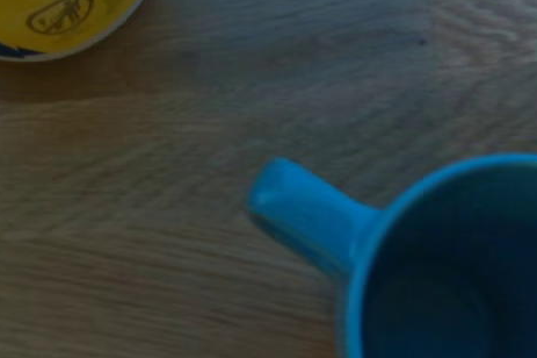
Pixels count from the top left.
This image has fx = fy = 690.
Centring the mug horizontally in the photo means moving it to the left.
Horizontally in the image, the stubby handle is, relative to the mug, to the left.
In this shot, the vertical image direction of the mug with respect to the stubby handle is down.
